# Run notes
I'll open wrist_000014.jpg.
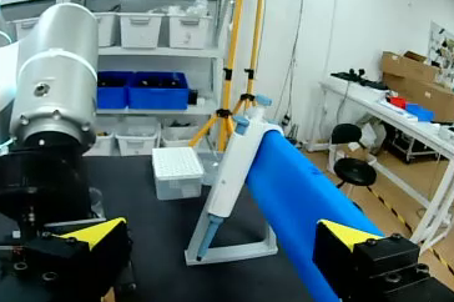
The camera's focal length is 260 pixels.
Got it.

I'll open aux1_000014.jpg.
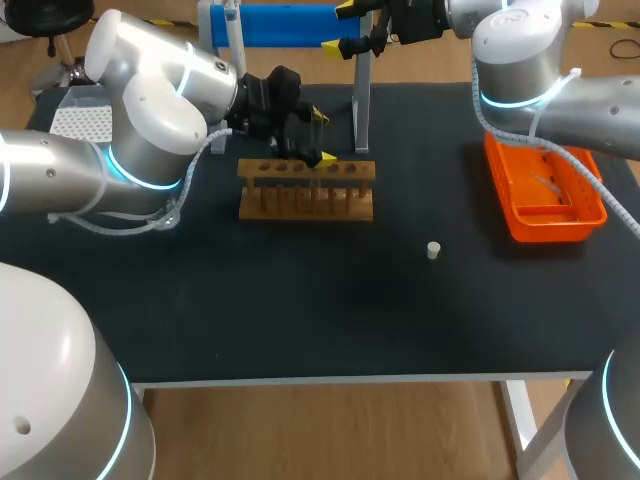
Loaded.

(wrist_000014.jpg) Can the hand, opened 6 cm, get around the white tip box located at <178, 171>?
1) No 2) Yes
1
